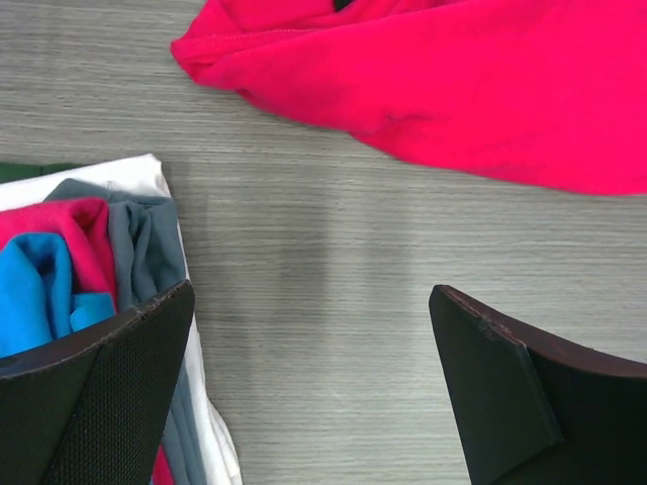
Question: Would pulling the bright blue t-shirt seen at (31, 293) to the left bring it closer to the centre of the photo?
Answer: No

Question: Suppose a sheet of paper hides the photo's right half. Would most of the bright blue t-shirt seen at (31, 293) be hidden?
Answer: No

